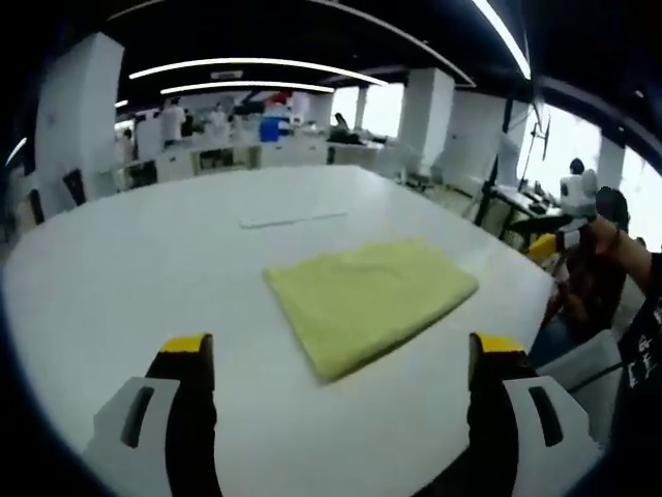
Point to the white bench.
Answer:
(124, 280)

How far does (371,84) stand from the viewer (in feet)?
15.519

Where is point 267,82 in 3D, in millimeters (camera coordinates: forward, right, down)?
(4526, -1945, -4524)

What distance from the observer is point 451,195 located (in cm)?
407.2

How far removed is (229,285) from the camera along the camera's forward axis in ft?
1.074

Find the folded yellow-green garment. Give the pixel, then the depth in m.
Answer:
(364,300), 0.336 m

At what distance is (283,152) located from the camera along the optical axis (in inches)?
82.49

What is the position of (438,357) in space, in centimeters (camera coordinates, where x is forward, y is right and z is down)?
(25.6, 13.3, 14.5)

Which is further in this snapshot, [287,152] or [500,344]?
[287,152]

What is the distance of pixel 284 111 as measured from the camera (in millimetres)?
5324

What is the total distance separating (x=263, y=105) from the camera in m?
4.297

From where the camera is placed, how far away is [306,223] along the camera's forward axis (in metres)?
0.544

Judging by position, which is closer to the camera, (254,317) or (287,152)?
(254,317)

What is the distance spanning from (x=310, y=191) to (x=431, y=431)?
752 mm

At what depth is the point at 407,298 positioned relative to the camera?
1.153 feet

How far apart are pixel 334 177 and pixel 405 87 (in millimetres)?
4779

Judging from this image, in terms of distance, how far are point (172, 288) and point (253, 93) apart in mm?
6628

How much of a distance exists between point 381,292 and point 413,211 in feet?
1.484

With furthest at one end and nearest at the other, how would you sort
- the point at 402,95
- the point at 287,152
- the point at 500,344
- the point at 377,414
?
the point at 402,95
the point at 287,152
the point at 377,414
the point at 500,344
